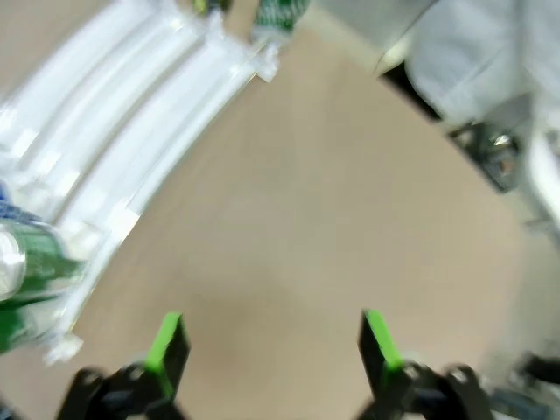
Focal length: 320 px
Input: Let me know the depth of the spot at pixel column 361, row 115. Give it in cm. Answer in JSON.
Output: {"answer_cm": 36}
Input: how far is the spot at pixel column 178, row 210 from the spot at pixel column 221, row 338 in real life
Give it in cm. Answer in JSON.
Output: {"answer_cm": 13}
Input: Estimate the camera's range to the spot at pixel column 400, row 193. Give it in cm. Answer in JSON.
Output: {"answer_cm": 36}
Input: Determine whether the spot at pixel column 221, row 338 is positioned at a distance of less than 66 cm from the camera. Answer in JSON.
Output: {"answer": true}
